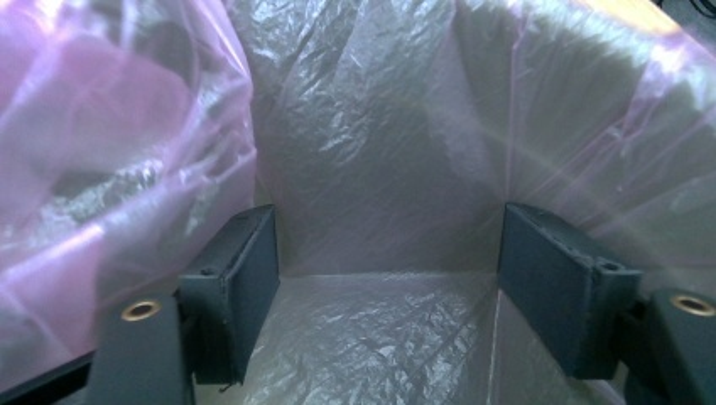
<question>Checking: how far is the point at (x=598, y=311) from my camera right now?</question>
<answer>2.8 in.</answer>
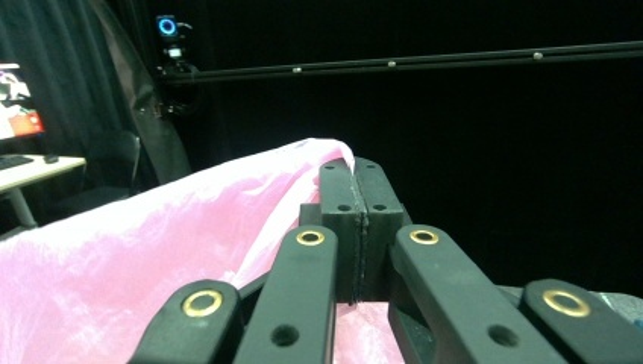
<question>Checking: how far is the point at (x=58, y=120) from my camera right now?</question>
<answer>76.2 in.</answer>
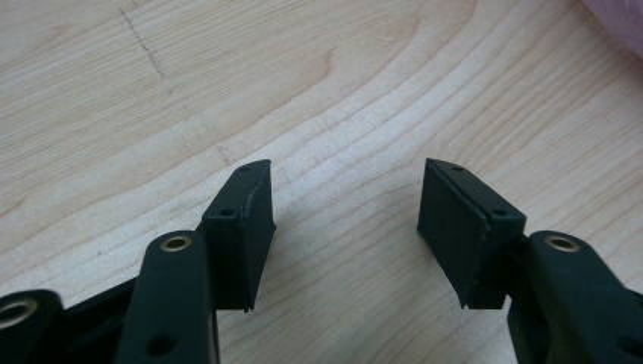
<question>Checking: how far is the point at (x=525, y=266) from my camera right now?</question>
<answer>2.6 in.</answer>
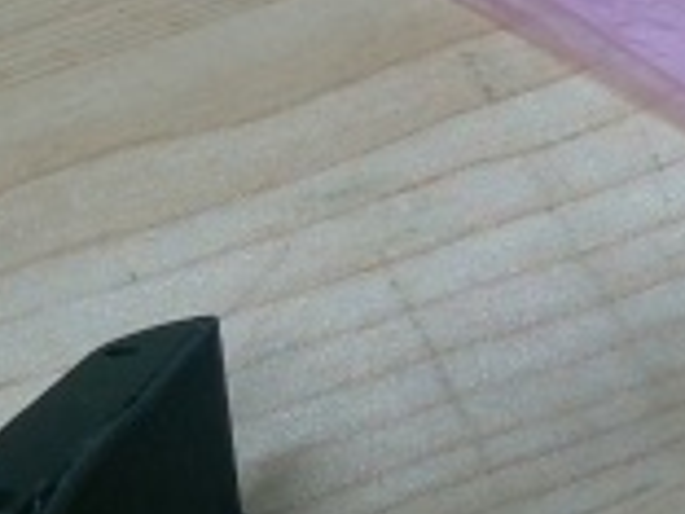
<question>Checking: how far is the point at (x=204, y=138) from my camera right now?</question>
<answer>5.4 in.</answer>
